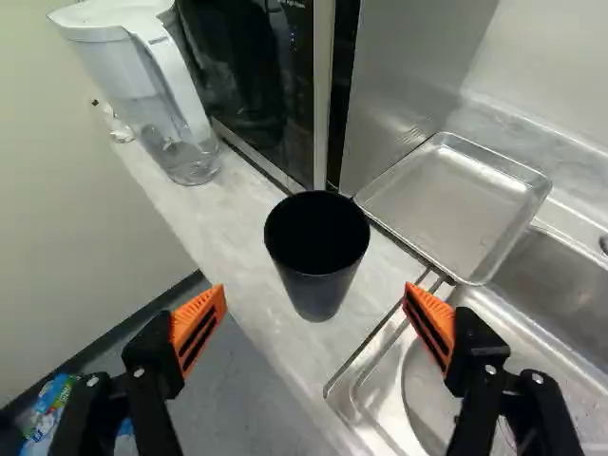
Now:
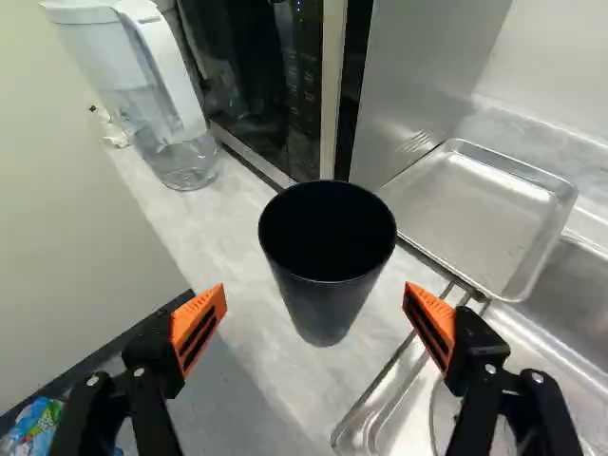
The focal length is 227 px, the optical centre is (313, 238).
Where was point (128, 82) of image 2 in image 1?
[138, 91]
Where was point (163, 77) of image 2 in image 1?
[173, 91]
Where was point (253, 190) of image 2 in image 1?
[254, 185]
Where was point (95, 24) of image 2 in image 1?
[107, 42]
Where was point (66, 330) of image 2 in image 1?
[81, 312]
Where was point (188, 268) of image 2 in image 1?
[199, 257]
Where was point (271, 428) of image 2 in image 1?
[274, 396]
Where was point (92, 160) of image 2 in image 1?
[97, 152]
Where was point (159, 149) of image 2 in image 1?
[165, 147]
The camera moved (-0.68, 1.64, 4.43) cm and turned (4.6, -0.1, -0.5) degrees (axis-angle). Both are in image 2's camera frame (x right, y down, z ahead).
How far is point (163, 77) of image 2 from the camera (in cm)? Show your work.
Match in image 1: (173, 91)
Lens distortion: small
Without the rotation = (173, 91) rotated by (-4.6, 0.1, 0.5) degrees = (181, 115)
Parallax in y = 115 - 77 = 38 px
Pixels from centre = 115 - 238 = -123 px
Depth = (focal length × move down - pixels from centre × move ahead) / parallax = (227 × 1.64 - (-123) × 4.43) / 38 = (372.28 - (-544.89)) / 38 = 917.17 / 38 = 24.1 cm
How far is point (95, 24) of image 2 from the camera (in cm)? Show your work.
Match in image 1: (107, 42)
Lens distortion: too large to triangulate
Depth ≈ 22.2 cm
